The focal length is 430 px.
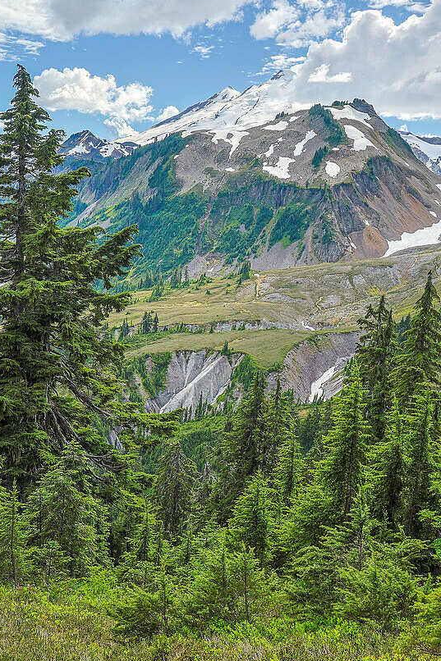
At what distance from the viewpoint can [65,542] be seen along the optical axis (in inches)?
486

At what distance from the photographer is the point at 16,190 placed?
15518 mm

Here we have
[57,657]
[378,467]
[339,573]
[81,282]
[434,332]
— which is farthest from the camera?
[434,332]

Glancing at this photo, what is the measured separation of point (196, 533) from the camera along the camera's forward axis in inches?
1144

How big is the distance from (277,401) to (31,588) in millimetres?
21899

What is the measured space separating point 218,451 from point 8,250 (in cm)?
2308

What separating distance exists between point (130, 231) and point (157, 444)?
7625mm

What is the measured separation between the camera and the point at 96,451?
50.1 feet

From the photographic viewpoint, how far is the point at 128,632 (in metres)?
7.96

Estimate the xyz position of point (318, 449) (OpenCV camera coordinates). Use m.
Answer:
(8.46, 10.42, 36.57)

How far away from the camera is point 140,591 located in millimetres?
8091

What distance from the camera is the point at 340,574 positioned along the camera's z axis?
8.24 m

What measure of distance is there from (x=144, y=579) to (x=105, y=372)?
7.58m

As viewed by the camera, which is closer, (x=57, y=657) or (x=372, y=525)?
(x=57, y=657)

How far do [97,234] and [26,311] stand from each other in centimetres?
384

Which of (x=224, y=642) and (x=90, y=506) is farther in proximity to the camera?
(x=90, y=506)

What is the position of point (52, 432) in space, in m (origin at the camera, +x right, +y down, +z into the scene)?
(-5.86, 3.63, 15.06)

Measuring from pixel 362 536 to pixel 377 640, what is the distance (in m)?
3.12

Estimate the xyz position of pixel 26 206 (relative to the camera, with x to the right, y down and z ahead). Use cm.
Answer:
(-665, -421, 1534)

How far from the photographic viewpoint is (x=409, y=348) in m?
23.1

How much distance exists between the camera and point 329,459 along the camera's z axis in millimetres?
12118

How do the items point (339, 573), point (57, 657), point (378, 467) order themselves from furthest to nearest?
1. point (378, 467)
2. point (339, 573)
3. point (57, 657)

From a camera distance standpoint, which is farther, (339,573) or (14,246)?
(14,246)
